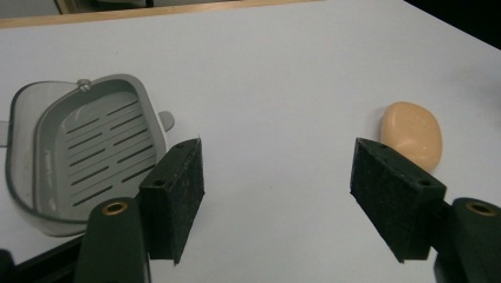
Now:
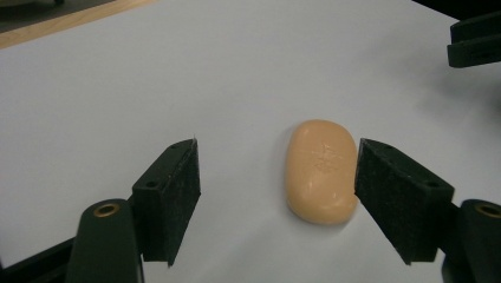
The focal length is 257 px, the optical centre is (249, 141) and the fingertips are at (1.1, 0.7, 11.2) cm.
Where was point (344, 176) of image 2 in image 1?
[432, 137]
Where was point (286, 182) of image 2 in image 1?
[382, 137]
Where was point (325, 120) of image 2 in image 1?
[413, 103]
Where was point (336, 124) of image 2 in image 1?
[421, 107]
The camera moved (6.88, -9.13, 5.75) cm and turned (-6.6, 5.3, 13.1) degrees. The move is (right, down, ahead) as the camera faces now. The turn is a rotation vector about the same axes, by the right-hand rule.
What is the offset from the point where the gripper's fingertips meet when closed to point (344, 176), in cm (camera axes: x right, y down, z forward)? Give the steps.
In image 1: (432, 137)
Lens distortion: small
Without the rotation = (432, 137) rotated by (6.6, -5.3, -13.1) degrees = (393, 71)
Parallax in y = 71 − 176 = -105 px
Pixels from centre = 71 − 141 = -70 px
Depth = (focal length × move down − pixels from centre × move ahead) ÷ parallax = (257 × (-9.13) − (-70) × 5.75) ÷ (-105) = (-2346.41 − (-402.5)) ÷ (-105) = -1943.91 ÷ (-105) = 18.5 cm
Right of the camera = (x − centre x) × depth ÷ focal length = (344 − 249) × 18.5 ÷ 257 = 6.8 cm
Down from the camera = (y − centre y) × depth ÷ focal length = (176 − 141) × 18.5 ÷ 257 = 2.5 cm
Offset = (right, down, depth) − fingertips = (6.8, 2.5, 18.5) − (1.1, 0.7, 11.2) = (5.7, 1.8, 7.3) cm
Between the fingers? no
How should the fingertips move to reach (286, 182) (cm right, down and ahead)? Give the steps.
In image 1: (382, 137)
Lens distortion: small
Without the rotation = (382, 137) rotated by (6.6, -5.3, -13.1) degrees = (348, 82)
Parallax in y = 82 − 182 = -100 px
Pixels from centre = 82 − 141 = -59 px
Depth = (focal length × move down − pixels from centre × move ahead) ÷ parallax = (257 × (-9.13) − (-59) × 5.75) ÷ (-100) = (-2346.41 − (-339.25)) ÷ (-100) = -2007.16 ÷ (-100) = 20.1 cm
Right of the camera = (x − centre x) × depth ÷ focal length = (286 − 249) × 20.1 ÷ 257 = 2.9 cm
Down from the camera = (y − centre y) × depth ÷ focal length = (182 − 141) × 20.1 ÷ 257 = 3.2 cm
Offset = (right, down, depth) − fingertips = (2.9, 3.2, 20.1) − (1.1, 0.7, 11.2) = (1.8, 2.5, 8.9) cm
Between the fingers? no
